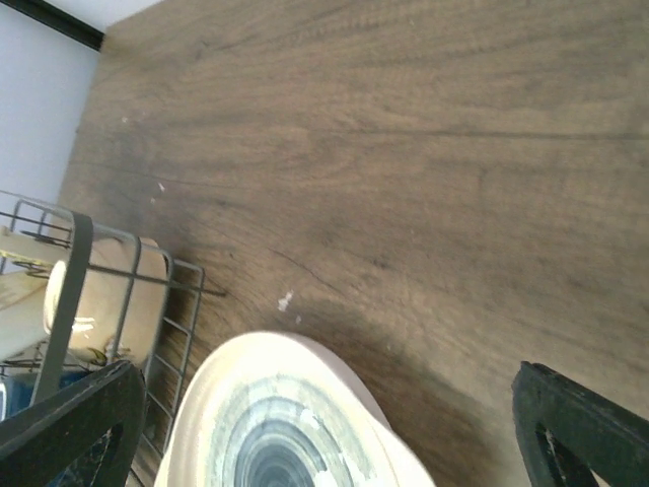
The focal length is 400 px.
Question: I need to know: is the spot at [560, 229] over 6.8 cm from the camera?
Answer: Yes.

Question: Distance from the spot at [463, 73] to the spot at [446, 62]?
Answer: 1.4 cm.

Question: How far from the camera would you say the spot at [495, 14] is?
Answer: 19.7 cm.

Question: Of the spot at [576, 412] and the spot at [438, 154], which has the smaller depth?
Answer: The spot at [576, 412].

